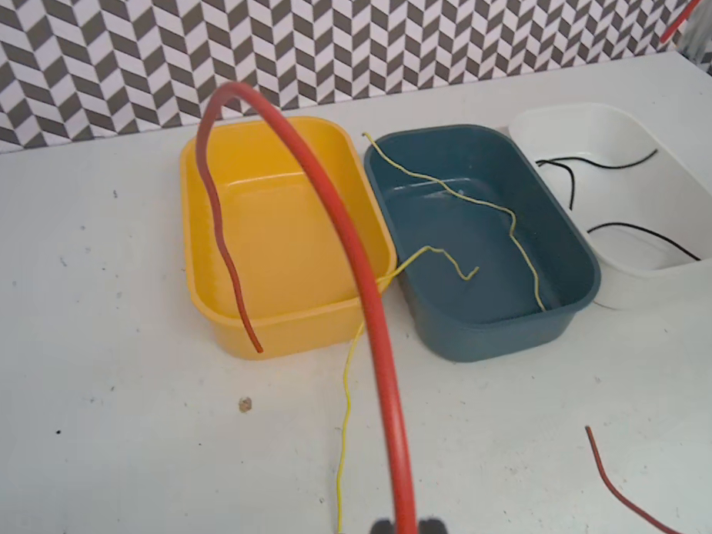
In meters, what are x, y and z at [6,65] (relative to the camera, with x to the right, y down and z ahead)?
(-0.379, -0.206, 0.588)

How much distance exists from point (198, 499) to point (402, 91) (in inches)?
22.81

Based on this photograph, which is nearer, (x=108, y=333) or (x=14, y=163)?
(x=108, y=333)

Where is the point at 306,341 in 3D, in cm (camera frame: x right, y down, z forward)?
(-3.9, 6.1, 44.9)

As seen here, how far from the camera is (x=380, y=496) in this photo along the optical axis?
37.8cm

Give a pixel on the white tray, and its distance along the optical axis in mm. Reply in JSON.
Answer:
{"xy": [710, 238], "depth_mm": 506}

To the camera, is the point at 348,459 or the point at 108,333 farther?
the point at 108,333

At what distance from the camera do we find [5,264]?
522 mm

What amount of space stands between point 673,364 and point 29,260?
0.62 meters

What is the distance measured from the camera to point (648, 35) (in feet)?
2.68

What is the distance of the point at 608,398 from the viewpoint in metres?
0.43

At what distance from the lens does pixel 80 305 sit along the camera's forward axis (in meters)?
0.49

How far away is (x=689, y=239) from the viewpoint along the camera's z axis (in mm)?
533

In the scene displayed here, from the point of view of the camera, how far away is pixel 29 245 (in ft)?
1.78

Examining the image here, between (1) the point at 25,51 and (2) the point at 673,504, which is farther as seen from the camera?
(1) the point at 25,51

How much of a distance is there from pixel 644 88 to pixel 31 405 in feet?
2.88

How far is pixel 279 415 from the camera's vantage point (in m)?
0.42

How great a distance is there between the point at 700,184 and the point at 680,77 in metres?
0.40

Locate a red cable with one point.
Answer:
[367, 294]
